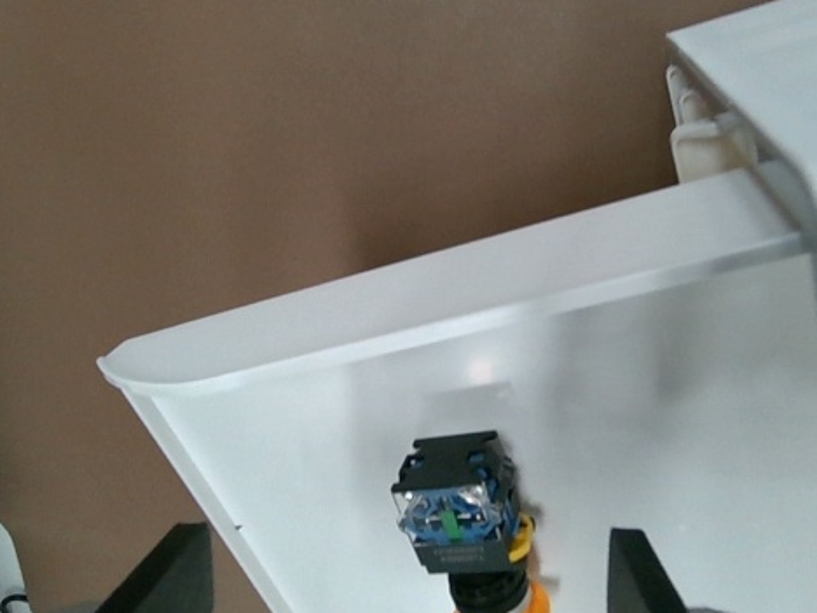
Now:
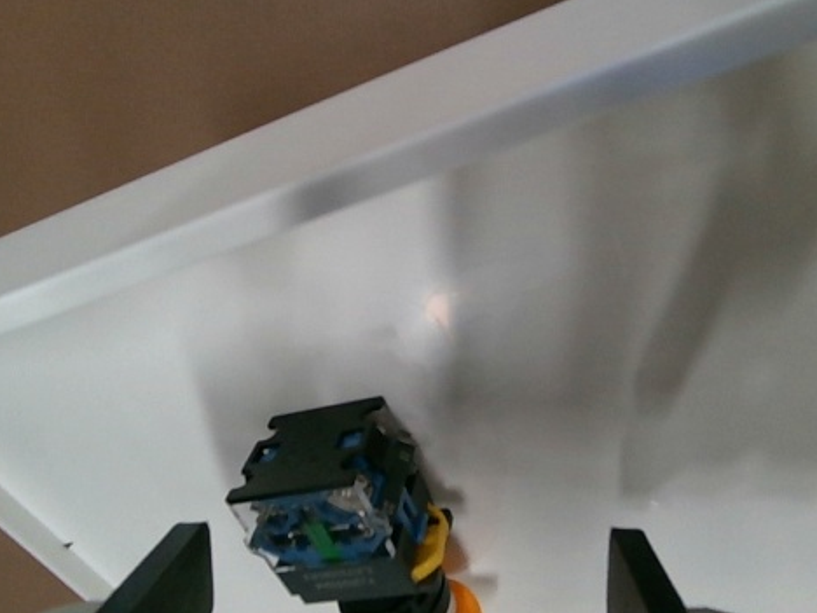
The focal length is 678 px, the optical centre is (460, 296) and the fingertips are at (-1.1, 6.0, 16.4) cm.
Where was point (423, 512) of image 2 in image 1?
[516, 517]
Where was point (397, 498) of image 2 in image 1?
[503, 501]
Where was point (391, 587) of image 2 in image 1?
[494, 564]
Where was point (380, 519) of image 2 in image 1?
[494, 511]
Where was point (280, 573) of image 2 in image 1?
[416, 547]
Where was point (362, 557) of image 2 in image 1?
[477, 539]
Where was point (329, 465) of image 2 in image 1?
[462, 471]
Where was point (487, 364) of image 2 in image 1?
[573, 414]
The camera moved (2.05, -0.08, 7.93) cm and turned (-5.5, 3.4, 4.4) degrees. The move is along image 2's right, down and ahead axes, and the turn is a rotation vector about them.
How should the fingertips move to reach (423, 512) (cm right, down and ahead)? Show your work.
Same point in image 1: (516, 517)
Lens distortion: small
Without the rotation = (516, 517) rotated by (5.5, -3.4, -4.4) degrees = (489, 443)
Disparity in y = 443 - 512 = -69 px
Pixels from centre = 443 - 296 = 147 px
Depth = (focal length * move down - pixels from centre * move ahead) / disparity = (678 * (-0.08) - 147 * 7.93) / (-69) = (-54.24 - 1165.71) / (-69) = -1219.95 / (-69) = 17.7 cm
Right of the camera = (x - centre x) * depth / focal length = (423 - 460) * 17.7 / 678 = -1.0 cm
Down from the camera = (y - centre y) * depth / focal length = (512 - 296) * 17.7 / 678 = 5.6 cm
From the fingertips = (right, down, depth) - fingertips = (-1.0, 5.6, 17.7) - (-1.1, 6.0, 16.4) = (0.1, -0.4, 1.3) cm
Would the fingertips close on that exact spot? maybe
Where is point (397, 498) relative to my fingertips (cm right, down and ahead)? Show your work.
Same point in image 1: (503, 501)
Lens distortion: small
Without the rotation = (503, 501) rotated by (5.5, -3.4, -4.4) degrees = (475, 429)
Disparity in x = 475 - 397 = 78 px
Pixels from centre = 475 - 460 = 15 px
Depth = (focal length * move right - pixels from centre * move ahead) / disparity = (678 * 2.05 - 15 * 7.93) / 78 = (1389.9 - 118.95) / 78 = 1270.95 / 78 = 16.3 cm
Right of the camera = (x - centre x) * depth / focal length = (397 - 460) * 16.3 / 678 = -1.5 cm
Down from the camera = (y - centre y) * depth / focal length = (498 - 296) * 16.3 / 678 = 4.9 cm
From the fingertips = (right, down, depth) - fingertips = (-1.5, 4.9, 16.3) - (-1.1, 6.0, 16.4) = (-0.4, -1.1, -0.1) cm
Would the fingertips close on that exact spot? maybe
